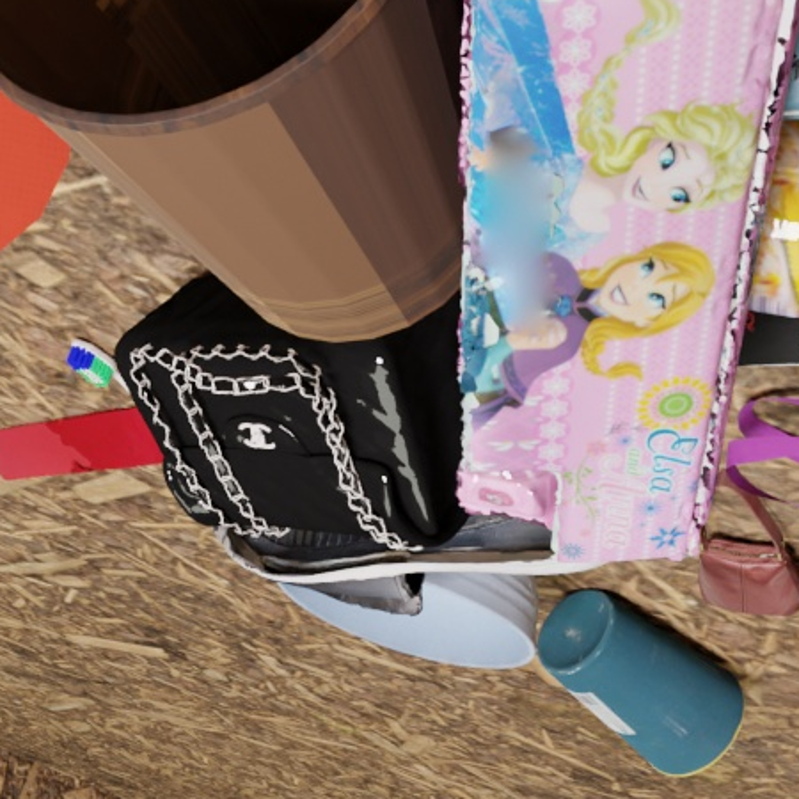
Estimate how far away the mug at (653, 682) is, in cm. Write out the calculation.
Edges: (558, 601), (727, 748)
True size ≈ 13.8 cm
Apparent size = √((727 - 558)² + (748 - 601)²) = 224 px
Focal length ≈ 1630 px
Distance = focal length × true size / apparent size = 1630 × 13.8 / 224 = 100.4 cm
